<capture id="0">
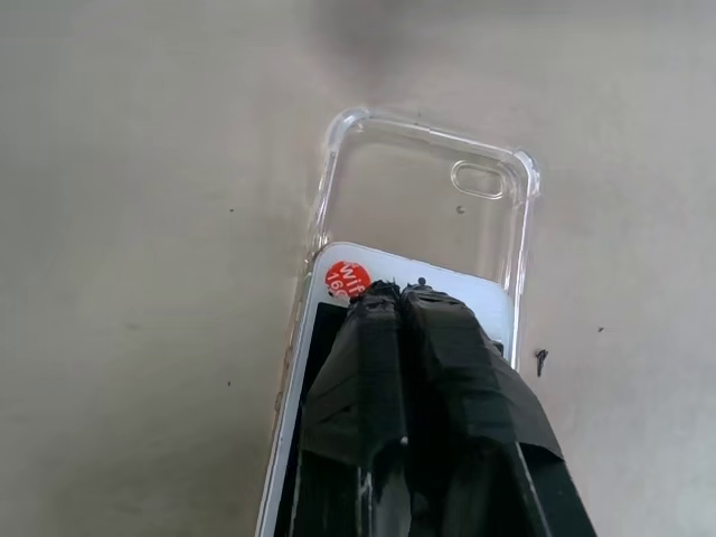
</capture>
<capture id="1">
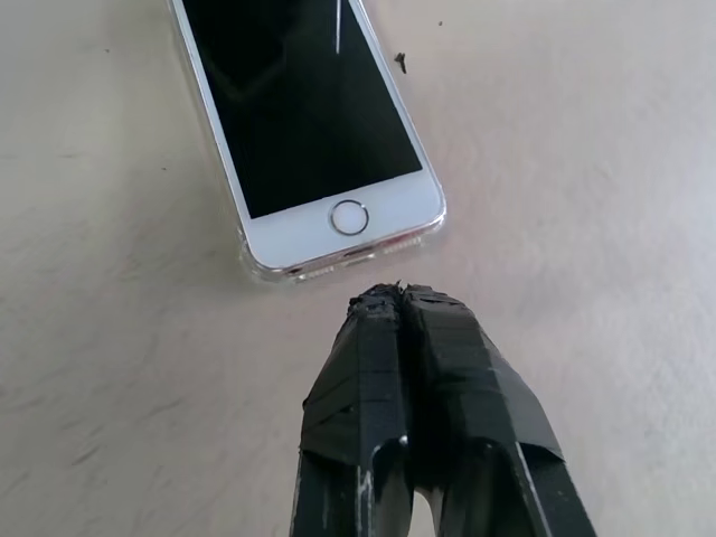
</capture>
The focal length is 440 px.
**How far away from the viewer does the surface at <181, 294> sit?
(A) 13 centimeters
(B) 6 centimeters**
(A) 13 centimeters

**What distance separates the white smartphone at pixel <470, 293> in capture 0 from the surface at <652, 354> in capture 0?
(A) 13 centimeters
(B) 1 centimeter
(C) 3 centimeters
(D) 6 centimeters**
(D) 6 centimeters

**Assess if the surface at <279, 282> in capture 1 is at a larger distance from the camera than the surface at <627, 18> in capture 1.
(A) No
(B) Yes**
(A) No

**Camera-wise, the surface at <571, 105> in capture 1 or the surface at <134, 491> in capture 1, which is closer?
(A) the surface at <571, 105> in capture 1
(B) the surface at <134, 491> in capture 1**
(B) the surface at <134, 491> in capture 1

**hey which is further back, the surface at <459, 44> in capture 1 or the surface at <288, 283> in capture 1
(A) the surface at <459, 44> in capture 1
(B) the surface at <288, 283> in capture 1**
(A) the surface at <459, 44> in capture 1

